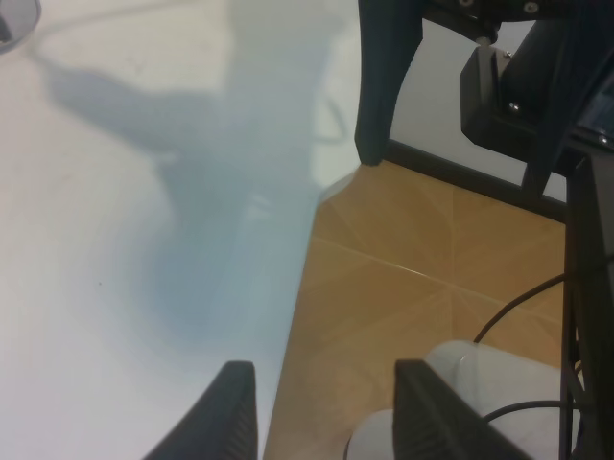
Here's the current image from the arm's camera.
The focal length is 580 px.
Tell me if the spot at pixel (176,361) is farther away than the spot at pixel (100,27).
[a] No
[b] Yes
Answer: [a] No
Tell me if the spot at pixel (147,242) is farther away than the spot at pixel (313,181).
[a] No
[b] Yes
Answer: [a] No
Tell me if the spot at pixel (191,264) is farther away than the spot at pixel (482,74).
[a] Yes
[b] No
Answer: [b] No
What's the camera depth reading for the spot at pixel (121,334)?
[a] 6 in
[b] 3 in
[c] 10 in
Answer: [c] 10 in
What is the Euclidean distance between the spot at pixel (176,361) and the spot at pixel (482,74)?
[a] 5 in
[b] 9 in
[c] 16 in
[d] 3 in
Answer: [b] 9 in
Compute the norm of the vector from the spot at pixel (147,242) to the spot at pixel (121,334). Report lengths in inches. Round it.
Answer: 2 in
For the log: distance between the spot at pixel (100,27) and the spot at pixel (313,181)?
[a] 13 in
[b] 6 in
[c] 2 in
[d] 3 in
Answer: [b] 6 in
